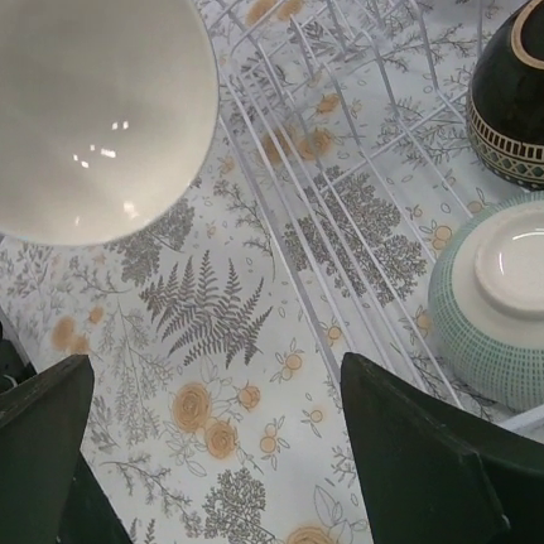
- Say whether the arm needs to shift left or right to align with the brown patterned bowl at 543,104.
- Looks like right.
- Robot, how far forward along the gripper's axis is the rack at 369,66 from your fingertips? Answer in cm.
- 32.5 cm ahead.
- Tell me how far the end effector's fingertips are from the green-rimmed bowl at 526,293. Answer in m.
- roughly 0.143 m
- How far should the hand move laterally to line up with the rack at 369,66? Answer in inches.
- It comes to 4.8 in right.
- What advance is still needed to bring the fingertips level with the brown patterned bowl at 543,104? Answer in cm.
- 14.2 cm forward.
